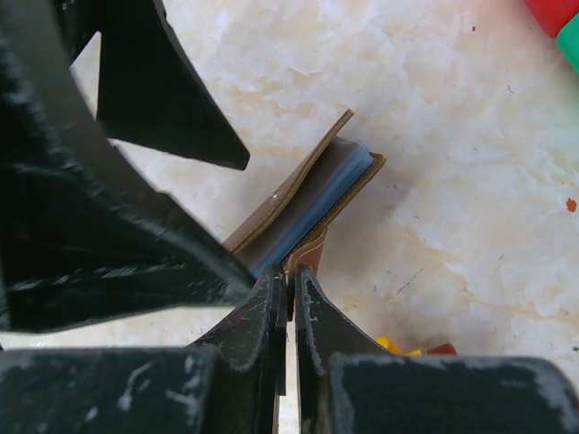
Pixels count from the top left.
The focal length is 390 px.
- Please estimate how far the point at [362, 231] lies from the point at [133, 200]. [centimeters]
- 15.3 centimeters
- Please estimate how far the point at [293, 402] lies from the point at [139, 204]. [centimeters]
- 16.4 centimeters
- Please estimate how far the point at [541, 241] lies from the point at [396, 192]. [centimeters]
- 7.9 centimeters
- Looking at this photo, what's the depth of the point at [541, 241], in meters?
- 0.196 meters
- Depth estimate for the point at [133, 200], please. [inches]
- 4.1 inches
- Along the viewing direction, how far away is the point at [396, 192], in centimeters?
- 22.9 centimeters
